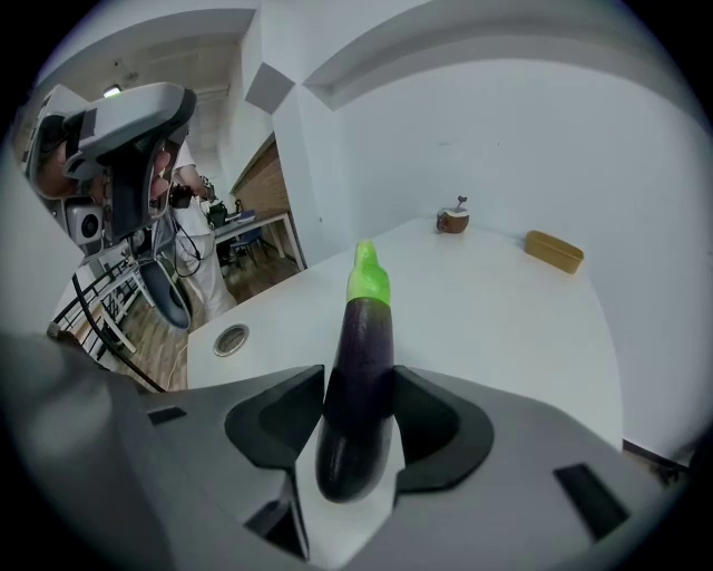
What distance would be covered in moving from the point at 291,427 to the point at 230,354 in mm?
219

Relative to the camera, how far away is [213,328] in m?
0.257

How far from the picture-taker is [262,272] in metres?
2.545

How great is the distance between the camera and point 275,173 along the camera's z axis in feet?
5.517

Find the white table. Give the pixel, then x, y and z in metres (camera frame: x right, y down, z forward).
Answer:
(502, 311), at (0.233, 0.046, 0.222)

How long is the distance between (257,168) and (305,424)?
10.210 feet

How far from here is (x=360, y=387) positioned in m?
0.092

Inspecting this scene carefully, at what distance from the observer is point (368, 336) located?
0.337 ft

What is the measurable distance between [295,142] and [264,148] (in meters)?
1.182

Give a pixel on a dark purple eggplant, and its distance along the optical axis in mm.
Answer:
(365, 323), 106 mm

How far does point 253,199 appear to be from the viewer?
288.5cm

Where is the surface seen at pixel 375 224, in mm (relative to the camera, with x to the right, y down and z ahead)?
(91, -329, 904)

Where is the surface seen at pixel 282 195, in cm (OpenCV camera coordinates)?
(-94.6, -107.8, 181.4)

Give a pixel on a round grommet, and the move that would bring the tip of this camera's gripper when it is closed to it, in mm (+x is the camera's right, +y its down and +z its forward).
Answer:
(231,339), offset (-206, 40, 124)

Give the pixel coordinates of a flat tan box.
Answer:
(554, 250)

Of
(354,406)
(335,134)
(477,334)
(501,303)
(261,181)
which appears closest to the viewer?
(354,406)

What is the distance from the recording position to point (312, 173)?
819 mm

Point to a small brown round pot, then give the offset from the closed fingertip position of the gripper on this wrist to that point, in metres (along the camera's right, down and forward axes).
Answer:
(452, 220), offset (0.292, -0.247, 0.351)

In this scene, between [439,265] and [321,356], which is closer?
[321,356]

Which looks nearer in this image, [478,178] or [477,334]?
[477,334]

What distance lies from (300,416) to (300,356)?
142mm

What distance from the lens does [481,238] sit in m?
0.451
